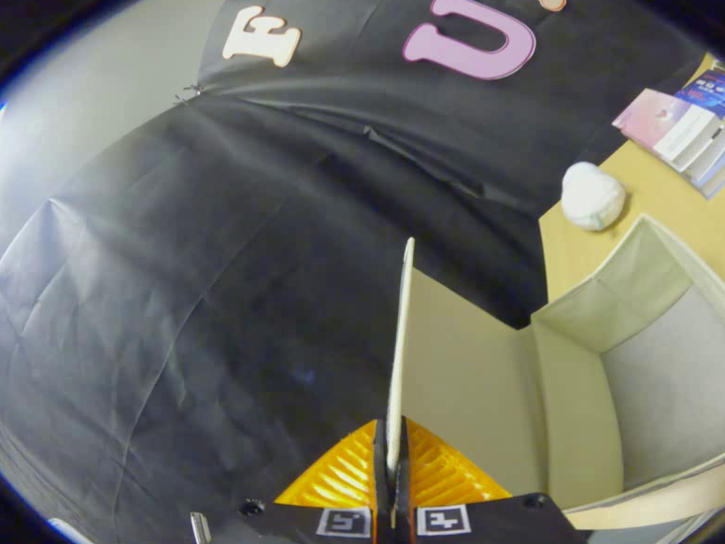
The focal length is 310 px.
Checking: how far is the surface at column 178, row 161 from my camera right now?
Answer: approximately 565 mm
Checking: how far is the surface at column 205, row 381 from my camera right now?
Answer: approximately 362 mm
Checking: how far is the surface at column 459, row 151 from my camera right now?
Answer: approximately 801 mm
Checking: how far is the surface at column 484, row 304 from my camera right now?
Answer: approximately 657 mm
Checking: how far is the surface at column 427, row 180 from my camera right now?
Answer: approximately 822 mm
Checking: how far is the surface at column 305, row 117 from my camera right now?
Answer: approximately 817 mm
